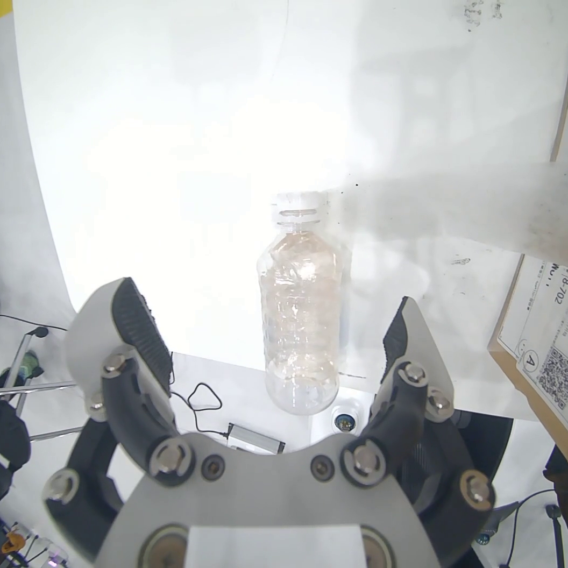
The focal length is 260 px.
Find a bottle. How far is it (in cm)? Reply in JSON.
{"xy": [300, 269], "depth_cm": 19.2}
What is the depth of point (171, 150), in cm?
22.5
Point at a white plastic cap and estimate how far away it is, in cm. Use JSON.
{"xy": [310, 212], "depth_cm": 17.4}
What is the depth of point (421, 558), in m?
0.045
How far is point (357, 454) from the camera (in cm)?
6.0
